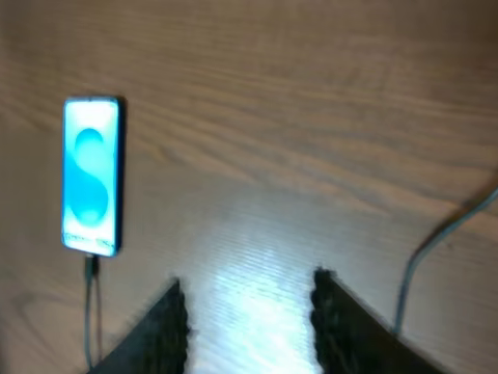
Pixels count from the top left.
Horizontally speaking, is the charger seen at x=460, y=224 right of the tool tip? Yep
Is 200 mm more than the distance from the fingertips to the phone seen at x=93, y=174? Nope
How far must I push the gripper forward so the fingertips line up with the charger seen at x=460, y=224 in mm? No need to be exact. Reply in plain English. The charger seen at x=460, y=224: 133 mm.
